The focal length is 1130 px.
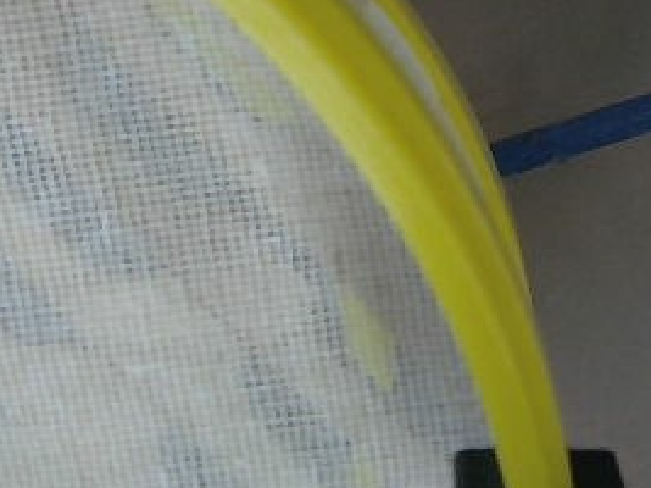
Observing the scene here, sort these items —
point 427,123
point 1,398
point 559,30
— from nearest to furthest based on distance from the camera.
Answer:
point 427,123 < point 1,398 < point 559,30

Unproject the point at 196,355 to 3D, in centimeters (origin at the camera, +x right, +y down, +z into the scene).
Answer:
(-1.8, 1.5, 16.7)

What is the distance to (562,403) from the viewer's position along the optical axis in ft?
1.027

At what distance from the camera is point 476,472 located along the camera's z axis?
0.153 m

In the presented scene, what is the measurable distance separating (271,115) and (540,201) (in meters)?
0.163

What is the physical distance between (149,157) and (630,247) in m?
0.180

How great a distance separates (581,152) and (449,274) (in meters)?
0.182

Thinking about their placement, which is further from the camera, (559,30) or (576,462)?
(559,30)

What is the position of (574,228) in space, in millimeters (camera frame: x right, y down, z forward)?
(67, -4, 301)

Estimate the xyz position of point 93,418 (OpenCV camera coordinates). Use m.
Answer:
(-0.033, 0.025, 0.173)

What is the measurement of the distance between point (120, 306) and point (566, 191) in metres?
0.164

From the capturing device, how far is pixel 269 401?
167 mm

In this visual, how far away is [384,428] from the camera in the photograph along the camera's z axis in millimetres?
163

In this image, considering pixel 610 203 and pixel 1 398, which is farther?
pixel 610 203

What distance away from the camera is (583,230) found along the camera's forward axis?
11.84 inches

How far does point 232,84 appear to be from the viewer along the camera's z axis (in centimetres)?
15.0

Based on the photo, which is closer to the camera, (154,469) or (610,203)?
(154,469)

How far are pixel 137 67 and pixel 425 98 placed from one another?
4.3cm

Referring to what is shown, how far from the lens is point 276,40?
11.5cm

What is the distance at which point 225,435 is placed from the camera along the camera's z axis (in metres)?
0.171

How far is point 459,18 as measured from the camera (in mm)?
291

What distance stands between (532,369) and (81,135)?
6.8 centimetres

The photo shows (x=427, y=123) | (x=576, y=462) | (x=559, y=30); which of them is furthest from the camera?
(x=559, y=30)
